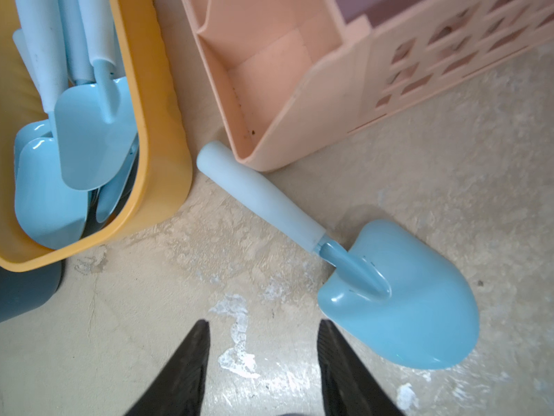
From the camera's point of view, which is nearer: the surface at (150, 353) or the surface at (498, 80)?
The surface at (498, 80)
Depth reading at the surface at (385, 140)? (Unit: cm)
16 centimeters
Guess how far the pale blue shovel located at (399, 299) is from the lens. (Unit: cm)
14 centimeters
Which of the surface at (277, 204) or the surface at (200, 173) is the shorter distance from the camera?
The surface at (277, 204)
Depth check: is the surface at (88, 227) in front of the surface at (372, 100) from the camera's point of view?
Nope
